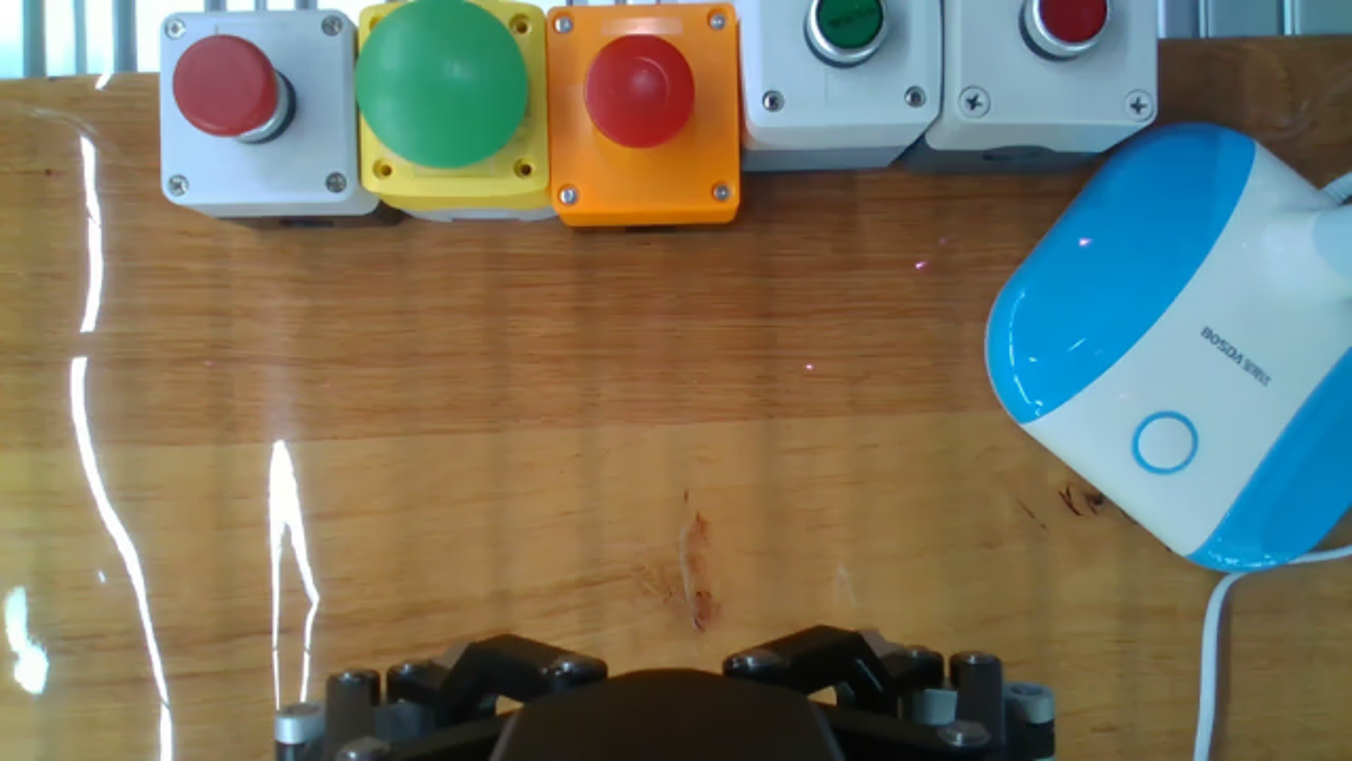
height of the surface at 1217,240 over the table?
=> Its height is 3 cm.
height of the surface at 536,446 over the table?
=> It's 0 cm up.
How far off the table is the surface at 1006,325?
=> It's 2 cm up.
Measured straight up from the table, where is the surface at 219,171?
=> It's 7 cm up.
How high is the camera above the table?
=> The camera is at 42 cm.
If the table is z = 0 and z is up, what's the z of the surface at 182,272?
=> It's 0 cm up.
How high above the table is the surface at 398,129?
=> It's 9 cm up.
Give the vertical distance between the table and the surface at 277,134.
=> It's 7 cm up.
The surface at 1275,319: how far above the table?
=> It's 4 cm up.
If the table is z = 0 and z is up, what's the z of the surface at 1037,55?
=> Its height is 8 cm.
